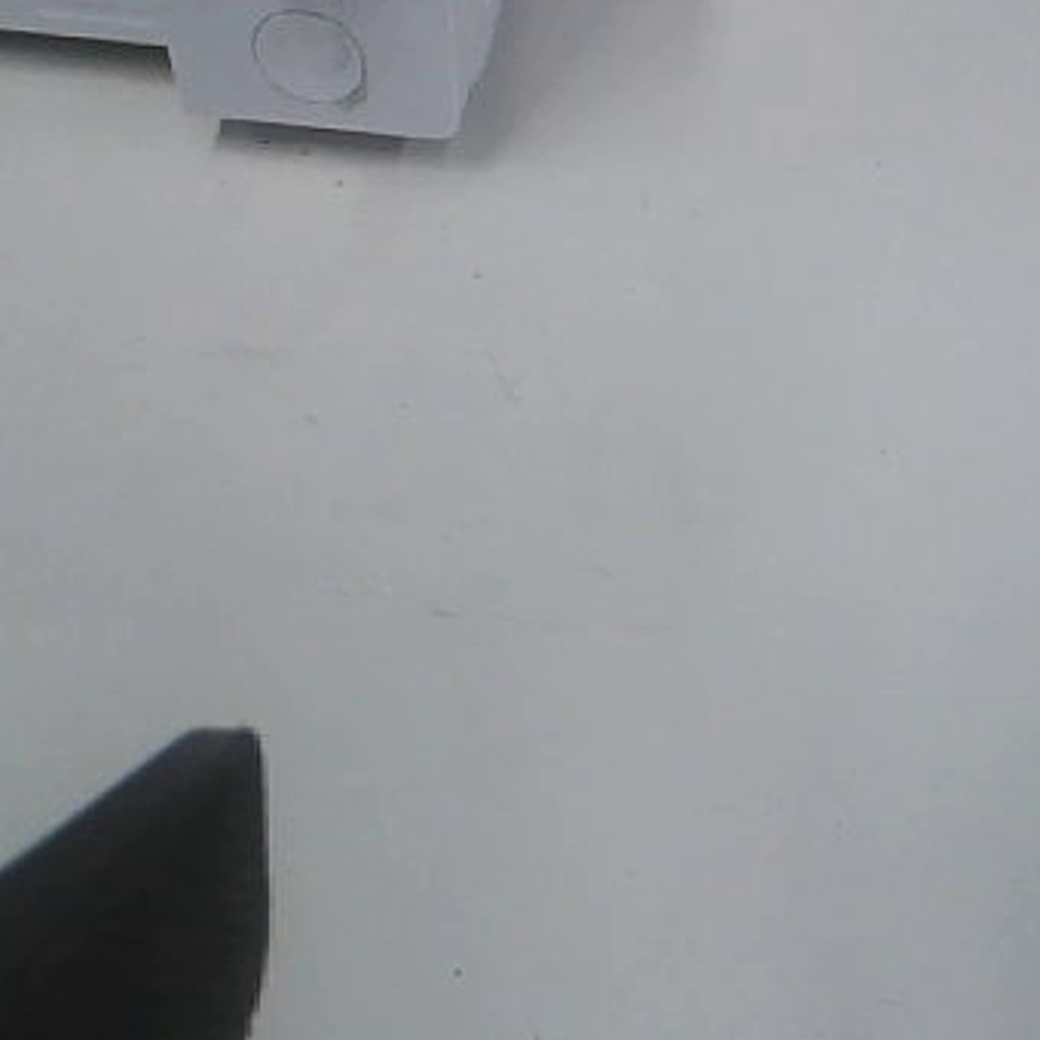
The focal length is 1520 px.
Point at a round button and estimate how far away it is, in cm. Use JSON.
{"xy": [304, 53], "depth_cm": 49.3}
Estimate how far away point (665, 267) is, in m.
0.510
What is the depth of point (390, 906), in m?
0.366
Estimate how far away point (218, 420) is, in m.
0.456
